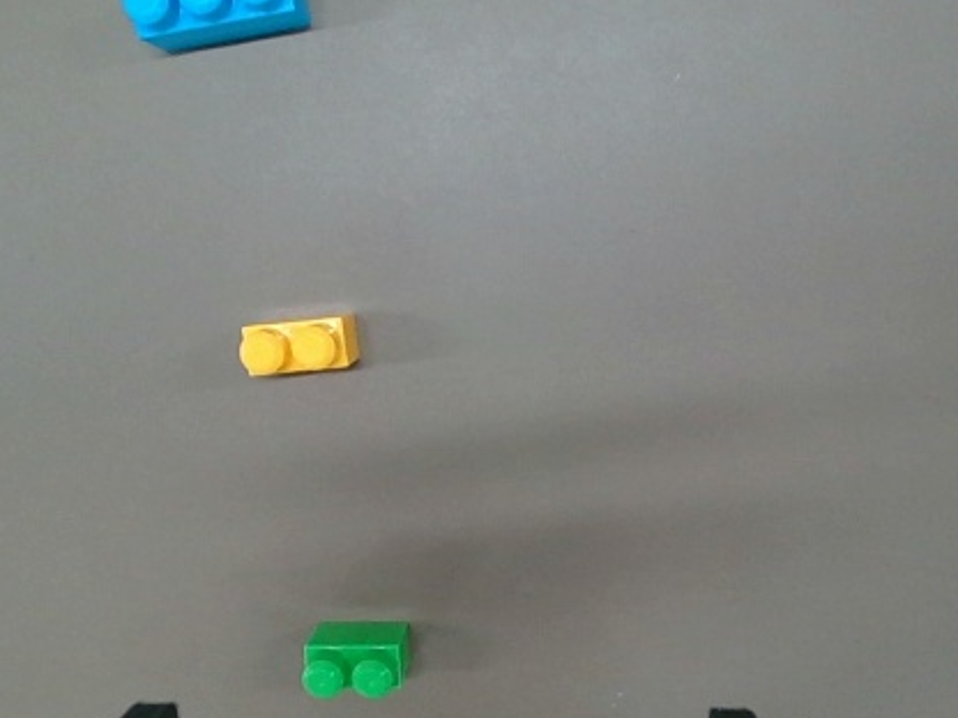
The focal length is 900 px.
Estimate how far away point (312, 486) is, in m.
0.598
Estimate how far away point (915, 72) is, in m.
0.540
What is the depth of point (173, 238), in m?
0.571
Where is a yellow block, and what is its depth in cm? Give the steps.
Position in the image: (309, 344)
Edge pixels: (240, 353), (359, 340)
Size in the image = sqrt((359 - 240)**2 + (353 - 340)**2) = 120 px
Real size ~ 7.2 cm
Distance = focal length * real size / size in the image = 900 * 7.2 / 120 = 54.0 cm
